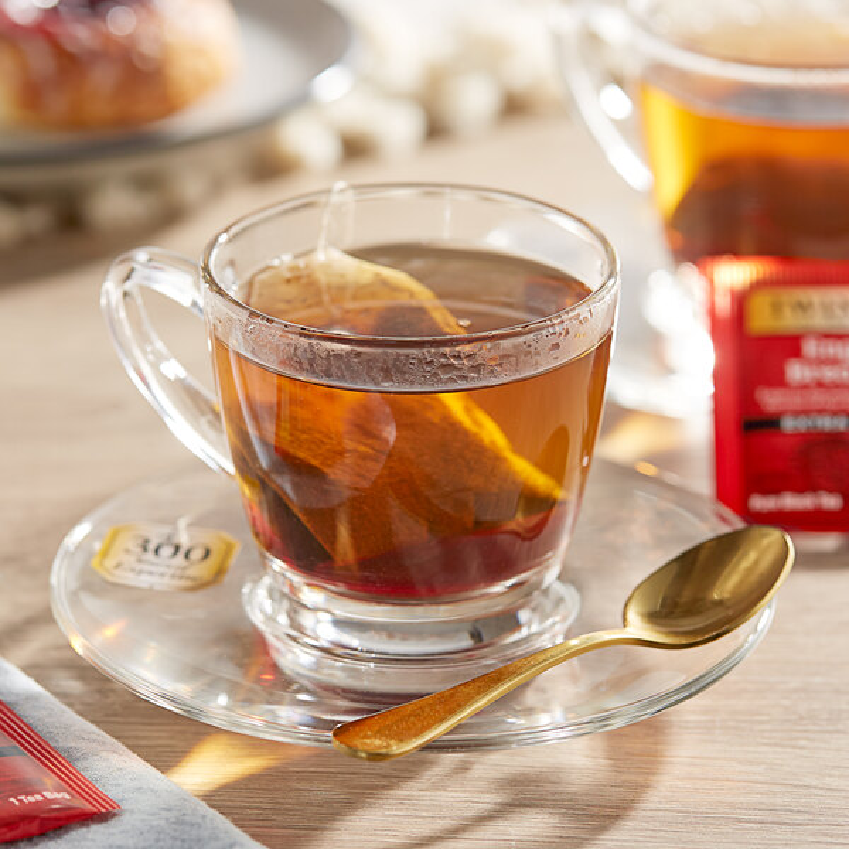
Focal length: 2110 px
The camera sees the gold spoon at a depth of 411 mm.
The breadth of the glass teacup at (392,419) is about 79 mm.
Physically, the tea bag paper tag is about 29 mm in length.
Measured in 3D, the distance from the gold spoon at (647,619) to the glass saucer at (283,709) is 74 mm.
